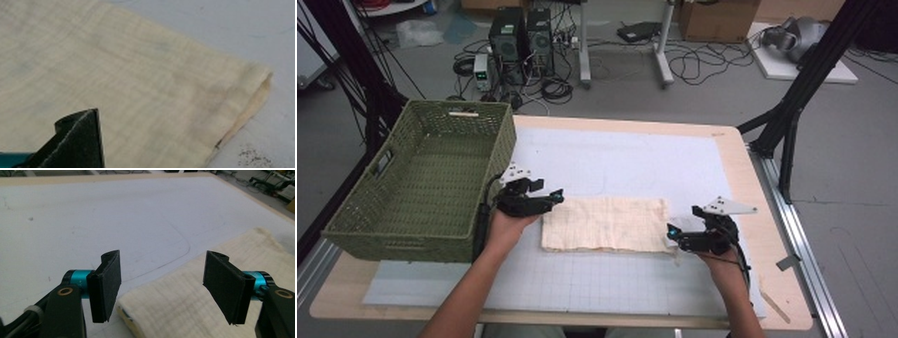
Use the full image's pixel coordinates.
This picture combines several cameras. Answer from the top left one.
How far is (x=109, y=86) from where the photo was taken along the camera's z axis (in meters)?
0.20

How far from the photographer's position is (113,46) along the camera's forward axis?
0.739 ft

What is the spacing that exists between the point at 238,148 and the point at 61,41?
0.535ft

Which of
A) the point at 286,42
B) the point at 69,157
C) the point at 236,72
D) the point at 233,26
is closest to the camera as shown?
the point at 69,157

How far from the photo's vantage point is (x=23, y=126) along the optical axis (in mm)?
187

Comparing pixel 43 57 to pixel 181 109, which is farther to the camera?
pixel 43 57

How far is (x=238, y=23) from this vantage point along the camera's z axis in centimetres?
22.3

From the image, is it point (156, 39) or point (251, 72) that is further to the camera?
point (156, 39)

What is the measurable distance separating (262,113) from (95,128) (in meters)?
0.10

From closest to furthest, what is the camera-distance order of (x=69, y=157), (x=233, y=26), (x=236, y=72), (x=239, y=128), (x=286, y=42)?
(x=69, y=157)
(x=239, y=128)
(x=236, y=72)
(x=286, y=42)
(x=233, y=26)

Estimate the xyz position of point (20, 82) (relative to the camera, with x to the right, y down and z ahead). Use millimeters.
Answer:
(-87, 0, 217)

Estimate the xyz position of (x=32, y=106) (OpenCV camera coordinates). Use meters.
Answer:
(-0.073, 0.015, 0.198)

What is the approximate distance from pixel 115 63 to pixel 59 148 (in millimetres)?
139

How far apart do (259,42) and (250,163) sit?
0.10m

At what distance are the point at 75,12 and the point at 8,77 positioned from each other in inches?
2.82

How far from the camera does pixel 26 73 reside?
0.22 m

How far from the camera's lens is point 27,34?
258mm

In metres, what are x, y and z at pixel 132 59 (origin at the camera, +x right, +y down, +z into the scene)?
(-0.010, -0.017, 0.213)

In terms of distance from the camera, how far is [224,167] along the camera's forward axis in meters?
0.14

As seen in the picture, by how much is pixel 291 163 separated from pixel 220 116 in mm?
44

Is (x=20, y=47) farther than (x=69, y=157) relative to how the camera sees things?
Yes

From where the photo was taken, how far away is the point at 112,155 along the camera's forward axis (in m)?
0.16

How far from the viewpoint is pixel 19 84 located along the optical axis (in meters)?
0.22
